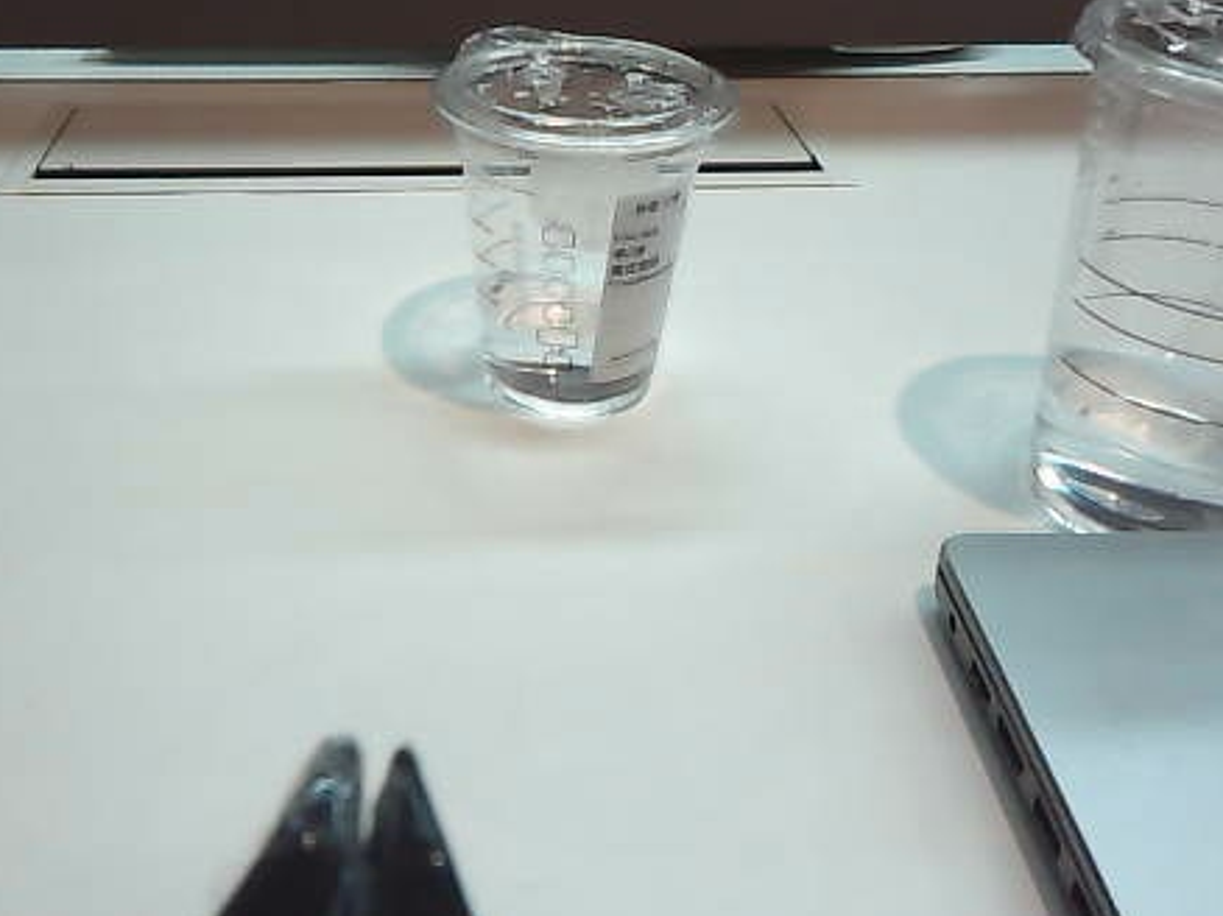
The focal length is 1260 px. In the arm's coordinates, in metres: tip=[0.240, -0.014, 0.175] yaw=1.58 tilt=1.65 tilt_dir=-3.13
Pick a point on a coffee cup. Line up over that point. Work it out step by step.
Coffee cup: at (1204, 266)
Where the gripper would land: below the picture
Gap right in the picture ≈ 0.183 m
Gap up in the picture ≈ 0.221 m
Picture right, in the arm's axes = (cos(yaw), sin(yaw)) = (cos(1.58), sin(1.58)) = (-0.009, 1.000)
Picture up, in the arm's axes = (-sin(yaw), cos(yaw)) = (-1.000, -0.009)
Move = gap right * picture right + gap up * picture up = 0.183 * (-0.009, 1.000) + 0.221 * (-1.000, -0.009) = (-0.223, 0.181) m
New position = tip + move = (0.240, -0.014) + (-0.223, 0.181) = (0.017, 0.167) m
Length of the move = sqrt((-0.223)^2 + 0.181^2) = 0.287 m
Already lined up (within 0.02 m)? 0.287 >= 0.02, so no
